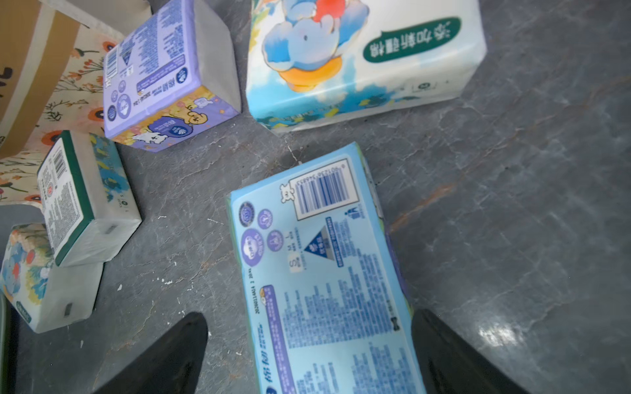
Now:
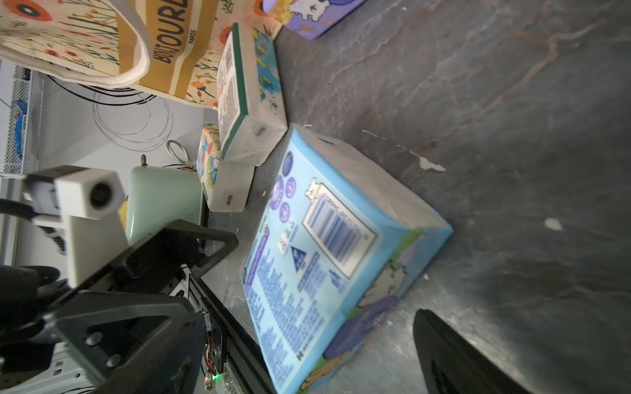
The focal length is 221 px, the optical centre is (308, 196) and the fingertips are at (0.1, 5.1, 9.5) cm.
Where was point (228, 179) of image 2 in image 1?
[66, 285]
